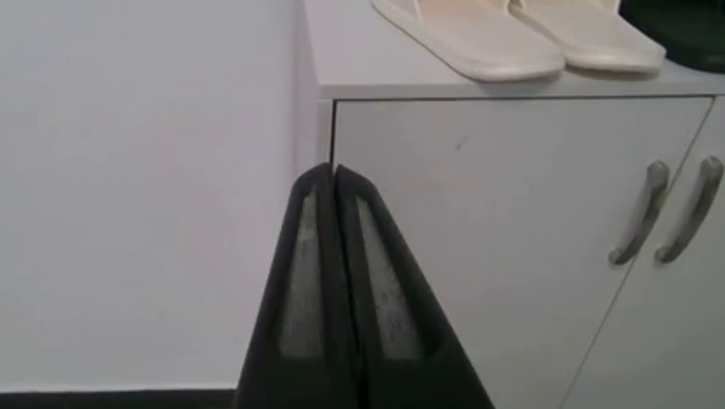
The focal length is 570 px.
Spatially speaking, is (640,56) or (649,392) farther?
(649,392)

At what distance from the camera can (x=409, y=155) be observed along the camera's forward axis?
341 millimetres

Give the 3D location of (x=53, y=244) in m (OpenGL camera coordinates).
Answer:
(-0.373, -0.048, -0.635)

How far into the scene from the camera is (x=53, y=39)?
0.51 metres

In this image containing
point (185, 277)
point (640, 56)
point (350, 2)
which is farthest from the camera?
point (185, 277)

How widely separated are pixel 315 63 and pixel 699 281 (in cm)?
33.7

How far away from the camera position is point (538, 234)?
1.310 ft

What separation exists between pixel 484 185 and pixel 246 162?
12.77 inches

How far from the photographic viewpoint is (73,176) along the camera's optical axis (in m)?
0.59

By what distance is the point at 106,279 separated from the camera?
2.231ft

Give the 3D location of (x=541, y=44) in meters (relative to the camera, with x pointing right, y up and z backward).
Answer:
(0.099, 0.090, -0.335)

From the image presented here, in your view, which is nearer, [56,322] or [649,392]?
[649,392]

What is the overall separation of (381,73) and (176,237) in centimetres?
42.7

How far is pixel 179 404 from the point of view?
32.68 inches

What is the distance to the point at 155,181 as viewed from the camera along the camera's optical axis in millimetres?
611

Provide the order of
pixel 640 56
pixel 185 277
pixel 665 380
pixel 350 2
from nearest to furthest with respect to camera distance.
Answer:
1. pixel 640 56
2. pixel 350 2
3. pixel 665 380
4. pixel 185 277

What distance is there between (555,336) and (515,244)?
0.12 m

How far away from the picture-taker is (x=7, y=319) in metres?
0.69

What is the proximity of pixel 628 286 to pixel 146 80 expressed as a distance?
0.47 meters

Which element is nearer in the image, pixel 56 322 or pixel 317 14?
pixel 317 14

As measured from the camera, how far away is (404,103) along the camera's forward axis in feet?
1.05

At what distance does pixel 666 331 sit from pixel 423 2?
0.33m

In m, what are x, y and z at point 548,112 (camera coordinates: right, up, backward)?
(0.105, 0.053, -0.343)
